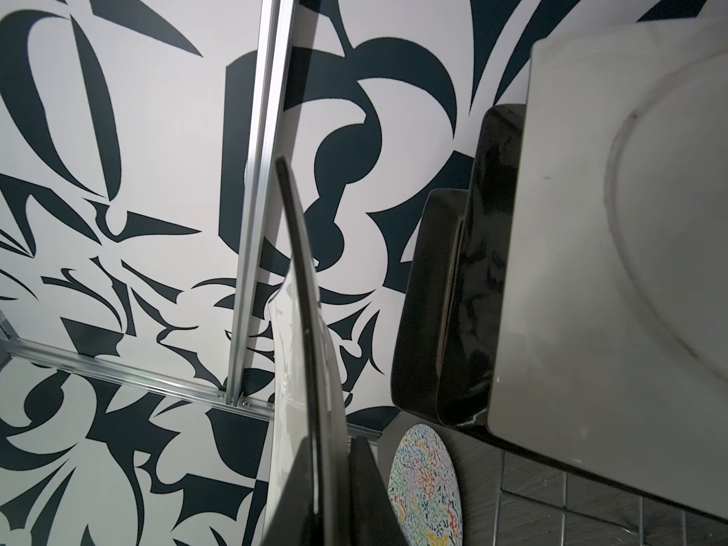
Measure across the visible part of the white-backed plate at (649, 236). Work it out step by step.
Real span ~ 21.1 cm
Edge pixels: (638, 24), (638, 489)
Apparent span = 489 - 24 = 465 px
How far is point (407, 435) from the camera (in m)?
0.630
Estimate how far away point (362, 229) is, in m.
0.469
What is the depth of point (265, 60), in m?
0.309
